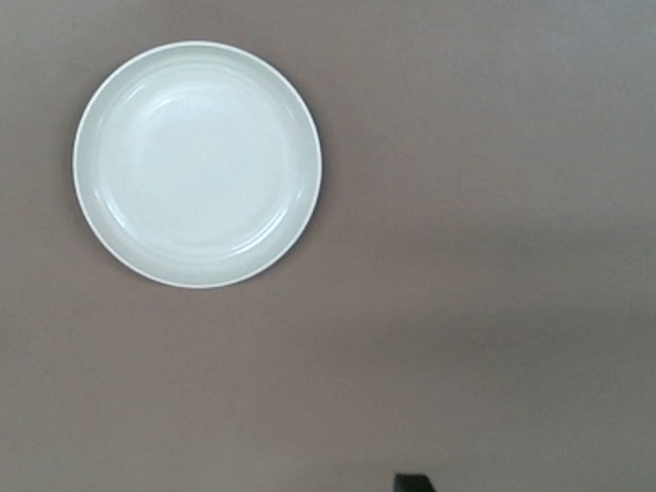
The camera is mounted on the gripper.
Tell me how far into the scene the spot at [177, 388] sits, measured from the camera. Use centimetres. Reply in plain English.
About 60.9 cm.
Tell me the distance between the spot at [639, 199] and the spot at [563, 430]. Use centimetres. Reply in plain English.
Around 22.2 cm, point to point.
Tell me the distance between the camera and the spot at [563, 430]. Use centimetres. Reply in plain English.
Maybe 66.6 cm.
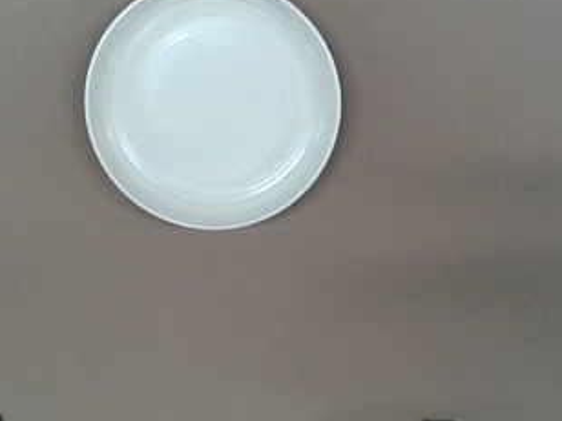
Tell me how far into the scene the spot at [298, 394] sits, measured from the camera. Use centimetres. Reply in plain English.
About 64.3 cm.
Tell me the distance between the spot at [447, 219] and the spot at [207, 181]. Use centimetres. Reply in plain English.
Around 20.6 cm, point to point.
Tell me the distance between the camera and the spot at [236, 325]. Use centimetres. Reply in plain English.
Maybe 62.3 cm.
